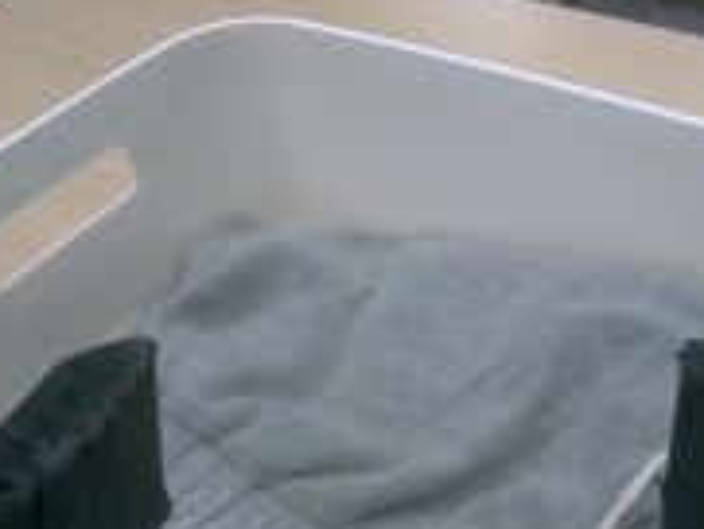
The garment near (429, 375) is how far from the camera (millimetres)? Use a full sentence.

Seen from the camera, the garment near (429, 375) lies at a depth of 265 millimetres.

Can you tell how much farther the camera is from the spot at (208, 153) than from the spot at (503, 184) (millimetres)? Use a full sentence.

Relative to the camera, the spot at (208, 153) is deeper than the spot at (503, 184) by 46 millimetres.

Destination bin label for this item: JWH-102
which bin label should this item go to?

JWH-102

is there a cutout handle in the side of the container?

yes, on the left side

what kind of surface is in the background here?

It's a light, wood-grain surface.

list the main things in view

pale tub, grey fabric, dark gripper fingers, wood-grain surface

